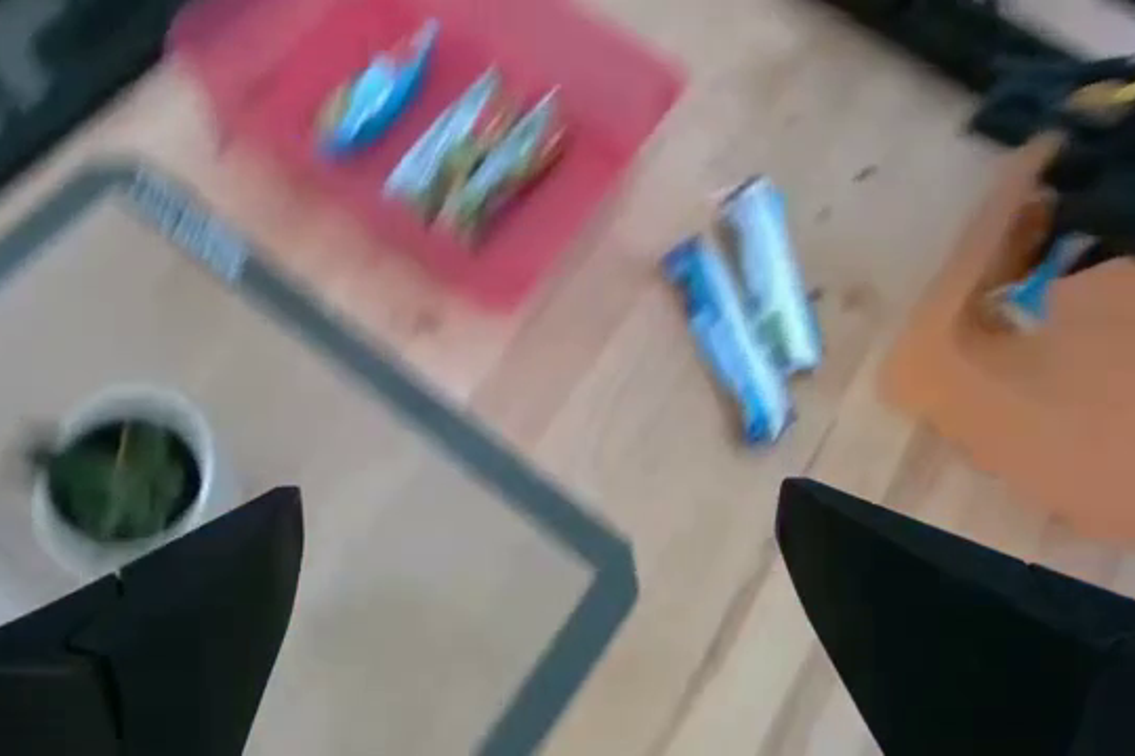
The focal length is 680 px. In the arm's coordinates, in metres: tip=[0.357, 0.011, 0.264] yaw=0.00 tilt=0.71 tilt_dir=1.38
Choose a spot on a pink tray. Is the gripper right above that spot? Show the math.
Pink tray: at (629, 85)
Going straight down, the gripper lands at: (414, 592)
Error right in the image ≈ 0.123 m
Error up in the image ≈ 0.306 m
Image right, in the arm's axes = (cos(yaw), sin(yaw)) = (cos(0.00), sin(0.00)) = (1.000, 0.000)
Image up, in the arm's axes = (-sin(yaw), cos(yaw)) = (0.000, 1.000)
Move = error right × image right + error up × image up = 0.123 × (1.000, 0.000) + 0.306 × (0.000, 1.000) = (0.123, 0.306) m
Goal = tip + move = (0.357, 0.011) + (0.123, 0.306) = (0.480, 0.317) m
Distance to move = √(0.123² + 0.306²) = 0.330 m
Lined up (within 0.02 m)? 0.330 ≥ 0.02, so no
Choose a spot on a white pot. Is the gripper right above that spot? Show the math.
White pot: at (122, 479)
Going straight down, the gripper lands at: (414, 592)
Error right in the image ≈ -0.129 m
Error up in the image ≈ 0.039 m
Image right, in the arm's axes = (cos(yaw), sin(yaw)) = (cos(0.00), sin(0.00)) = (1.000, 0.000)
Image up, in the arm's axes = (-sin(yaw), cos(yaw)) = (0.000, 1.000)
Move = error right × image right + error up × image up = -0.129 × (1.000, 0.000) + 0.039 × (0.000, 1.000) = (-0.129, 0.039) m
Goal = tip + move = (0.357, 0.011) + (-0.129, 0.039) = (0.228, 0.050) m
Distance to move = √((-0.129)² + 0.039²) = 0.135 m
Lined up (within 0.02 m)? 0.135 ≥ 0.02, so no
